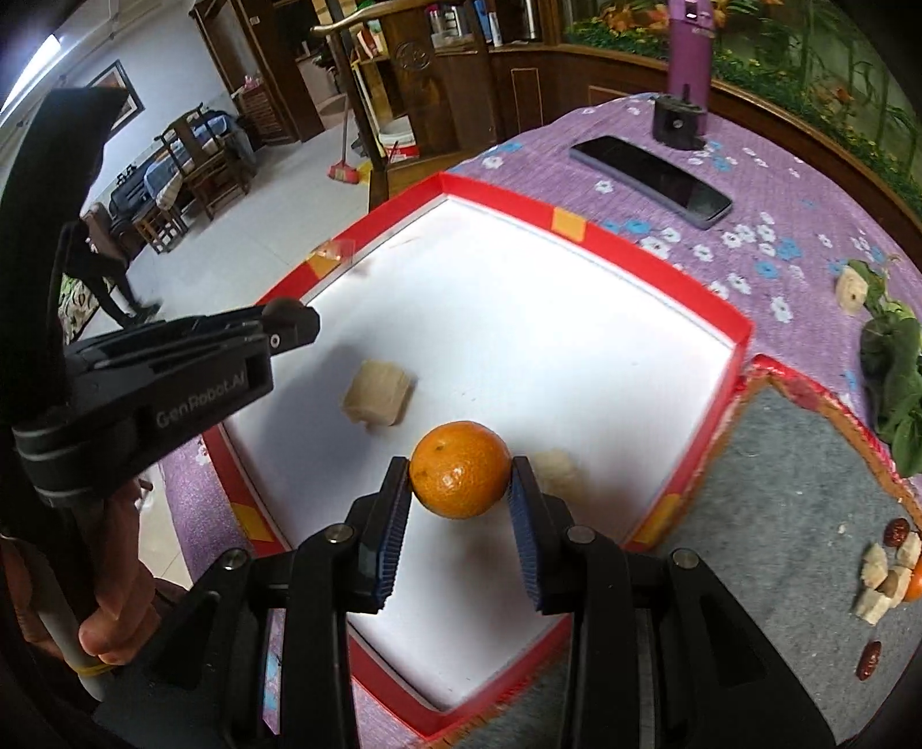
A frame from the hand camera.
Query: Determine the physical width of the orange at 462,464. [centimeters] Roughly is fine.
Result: 3 centimeters
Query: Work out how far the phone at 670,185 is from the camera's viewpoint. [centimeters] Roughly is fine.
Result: 24 centimeters
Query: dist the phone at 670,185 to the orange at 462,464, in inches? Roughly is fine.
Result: 12 inches
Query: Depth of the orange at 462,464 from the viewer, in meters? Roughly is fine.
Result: 0.10 meters
